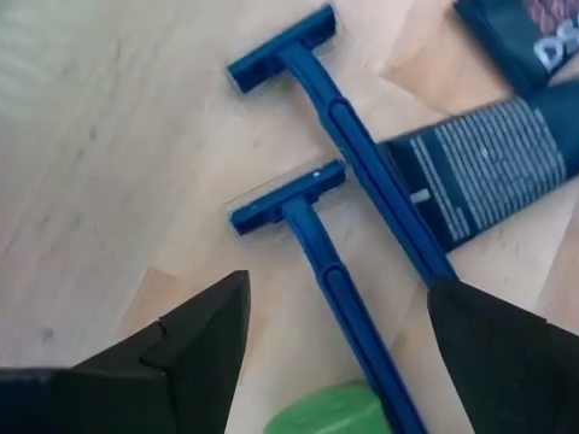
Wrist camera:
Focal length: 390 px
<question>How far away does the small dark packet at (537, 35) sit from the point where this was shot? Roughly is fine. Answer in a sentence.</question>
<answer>I'd estimate 13cm.</answer>
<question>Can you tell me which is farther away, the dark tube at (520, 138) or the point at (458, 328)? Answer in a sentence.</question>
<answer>The dark tube at (520, 138) sits farther back.</answer>
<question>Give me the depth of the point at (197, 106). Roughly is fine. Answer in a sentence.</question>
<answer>It's about 13cm away.</answer>
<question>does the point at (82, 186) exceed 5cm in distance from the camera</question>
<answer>Yes.</answer>
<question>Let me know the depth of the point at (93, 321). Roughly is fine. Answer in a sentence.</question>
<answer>I'd say 12cm.</answer>
